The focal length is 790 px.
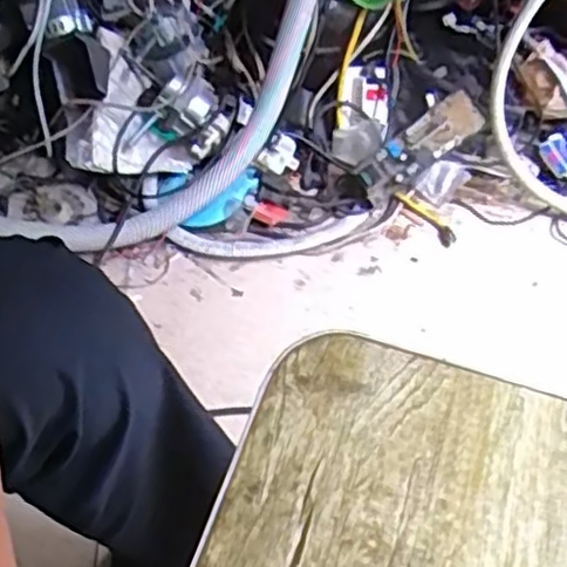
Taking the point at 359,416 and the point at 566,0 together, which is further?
the point at 566,0

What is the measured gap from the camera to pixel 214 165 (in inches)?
42.19

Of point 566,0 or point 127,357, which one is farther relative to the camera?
point 566,0

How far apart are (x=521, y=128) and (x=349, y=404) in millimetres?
831

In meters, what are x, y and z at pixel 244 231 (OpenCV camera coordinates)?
(-0.053, -0.067, 1.055)

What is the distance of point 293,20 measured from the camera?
40.29 inches

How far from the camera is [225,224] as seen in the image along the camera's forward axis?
1053 mm

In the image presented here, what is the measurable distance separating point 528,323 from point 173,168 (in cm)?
50.9

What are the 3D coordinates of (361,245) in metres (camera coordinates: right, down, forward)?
(0.102, -0.048, 1.051)

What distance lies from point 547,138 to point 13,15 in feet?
2.40

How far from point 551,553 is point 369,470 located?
0.09 m

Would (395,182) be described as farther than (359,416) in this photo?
Yes

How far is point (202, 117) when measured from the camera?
106.4 centimetres

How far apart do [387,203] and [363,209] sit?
3.2 centimetres

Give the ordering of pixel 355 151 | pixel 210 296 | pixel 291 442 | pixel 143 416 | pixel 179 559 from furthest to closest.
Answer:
pixel 355 151, pixel 210 296, pixel 179 559, pixel 143 416, pixel 291 442

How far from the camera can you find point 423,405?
1.258 feet

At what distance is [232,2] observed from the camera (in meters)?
1.12

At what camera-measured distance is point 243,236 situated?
1047mm

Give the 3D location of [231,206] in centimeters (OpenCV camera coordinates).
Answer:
(-7.0, -10.0, 105.9)

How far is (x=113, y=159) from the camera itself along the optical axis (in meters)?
1.04

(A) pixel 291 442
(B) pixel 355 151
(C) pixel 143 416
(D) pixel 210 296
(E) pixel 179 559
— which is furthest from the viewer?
(B) pixel 355 151

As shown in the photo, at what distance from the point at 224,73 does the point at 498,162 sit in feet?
1.33

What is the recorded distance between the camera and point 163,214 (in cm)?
105.3
